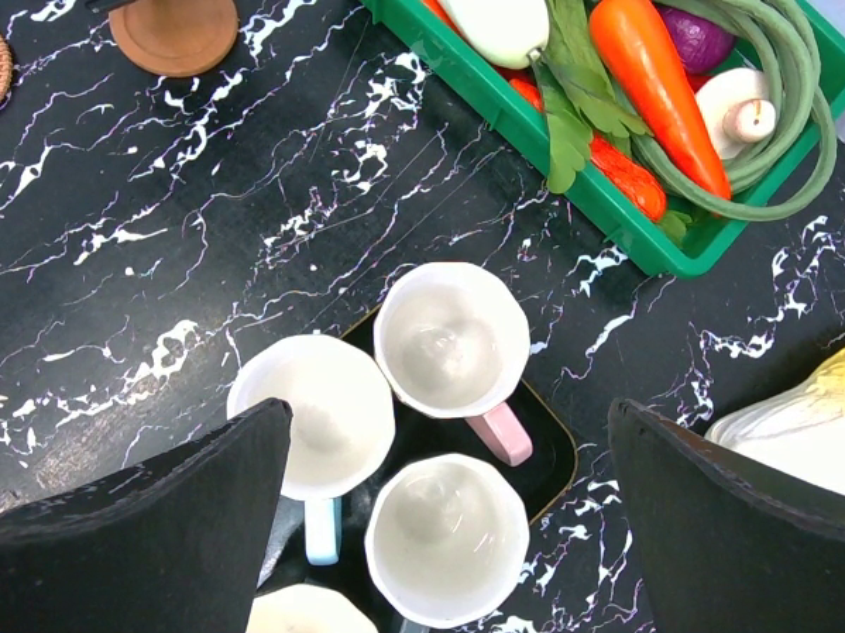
> How long is a straight line from the fingertips to the cup @ (x=449, y=330)?
about 18.2 centimeters
> Give me the depth of the black tray @ (x=543, y=478).
about 39.8 centimeters
> Compared with the jaws, is the black tray @ (x=543, y=478) on the left or the right?
right
